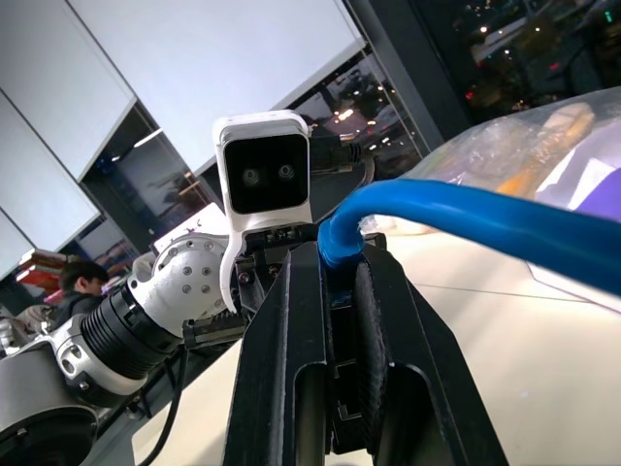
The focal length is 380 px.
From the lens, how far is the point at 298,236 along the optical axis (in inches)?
7.21

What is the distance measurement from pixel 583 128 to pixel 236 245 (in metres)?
0.483

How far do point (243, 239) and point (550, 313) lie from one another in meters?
0.270

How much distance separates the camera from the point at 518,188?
18.32 inches

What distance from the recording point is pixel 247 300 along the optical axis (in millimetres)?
173

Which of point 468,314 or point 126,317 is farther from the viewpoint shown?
point 468,314

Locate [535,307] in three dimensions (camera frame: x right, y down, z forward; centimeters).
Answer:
(19.8, 6.4, 32.9)

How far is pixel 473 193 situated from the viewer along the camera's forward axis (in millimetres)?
54

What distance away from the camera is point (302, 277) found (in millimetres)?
74

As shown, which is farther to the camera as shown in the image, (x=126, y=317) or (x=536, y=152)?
(x=536, y=152)

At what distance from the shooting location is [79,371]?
23.5cm

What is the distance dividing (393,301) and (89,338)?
237 mm

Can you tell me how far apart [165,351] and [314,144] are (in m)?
0.165

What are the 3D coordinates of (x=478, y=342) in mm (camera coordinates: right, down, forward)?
(151, 95, 333)

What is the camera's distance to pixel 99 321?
0.244 meters

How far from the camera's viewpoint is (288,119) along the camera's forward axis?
0.181 metres

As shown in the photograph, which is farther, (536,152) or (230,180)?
(536,152)

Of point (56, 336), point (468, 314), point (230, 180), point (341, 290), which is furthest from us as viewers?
point (468, 314)

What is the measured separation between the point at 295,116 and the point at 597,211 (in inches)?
10.25

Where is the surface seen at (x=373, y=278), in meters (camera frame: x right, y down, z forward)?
(0.013, 0.009, 0.074)

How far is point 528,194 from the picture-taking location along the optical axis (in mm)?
449

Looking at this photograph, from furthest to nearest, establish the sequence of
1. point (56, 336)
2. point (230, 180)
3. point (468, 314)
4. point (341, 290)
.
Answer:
1. point (468, 314)
2. point (56, 336)
3. point (230, 180)
4. point (341, 290)

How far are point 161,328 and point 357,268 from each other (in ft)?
0.650
